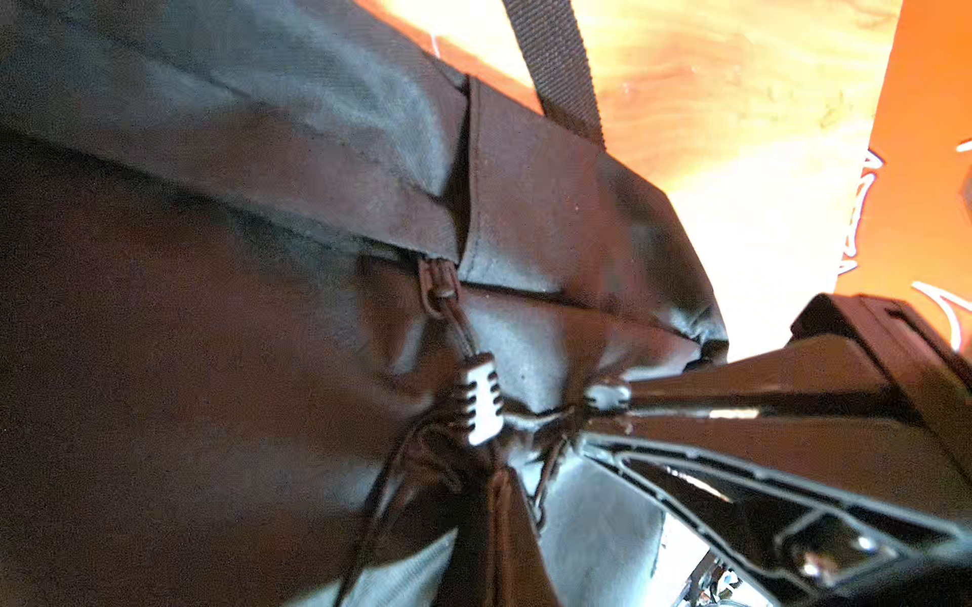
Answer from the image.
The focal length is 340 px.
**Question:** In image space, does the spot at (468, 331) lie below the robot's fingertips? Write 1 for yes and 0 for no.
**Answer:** 0

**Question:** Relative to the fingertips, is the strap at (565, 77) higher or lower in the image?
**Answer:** higher

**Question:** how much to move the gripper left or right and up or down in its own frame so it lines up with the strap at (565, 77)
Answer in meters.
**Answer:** 0.032m right / 0.099m up

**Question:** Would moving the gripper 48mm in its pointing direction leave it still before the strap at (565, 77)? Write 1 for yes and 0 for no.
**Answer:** 1

